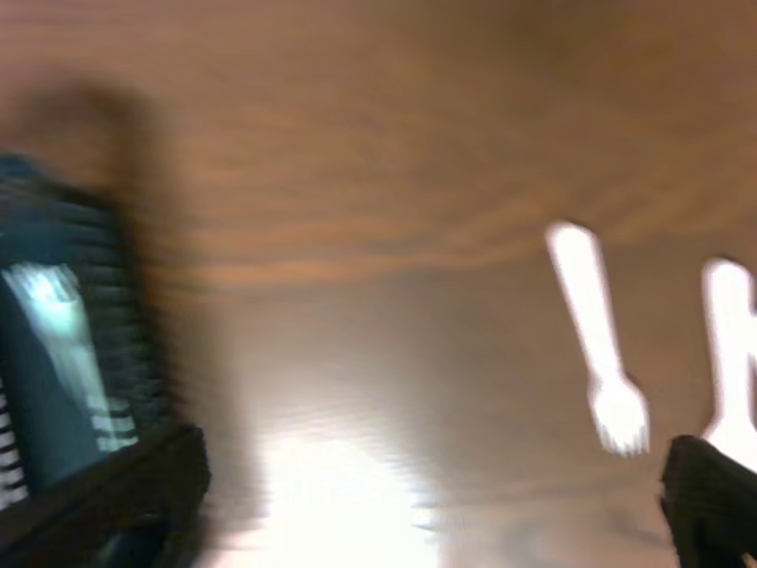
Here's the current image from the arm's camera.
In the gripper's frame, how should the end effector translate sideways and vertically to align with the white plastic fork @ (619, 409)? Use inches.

right: 5.0 inches and down: 6.0 inches

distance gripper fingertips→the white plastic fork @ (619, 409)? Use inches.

11.3 inches

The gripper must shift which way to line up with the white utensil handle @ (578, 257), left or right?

right

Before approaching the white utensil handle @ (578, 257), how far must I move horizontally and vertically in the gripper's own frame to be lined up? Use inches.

right: 3.8 inches and down: 2.3 inches

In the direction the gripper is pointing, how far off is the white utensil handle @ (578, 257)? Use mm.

250 millimeters

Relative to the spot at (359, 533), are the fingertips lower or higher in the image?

higher

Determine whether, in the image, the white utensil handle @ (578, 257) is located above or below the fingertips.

above

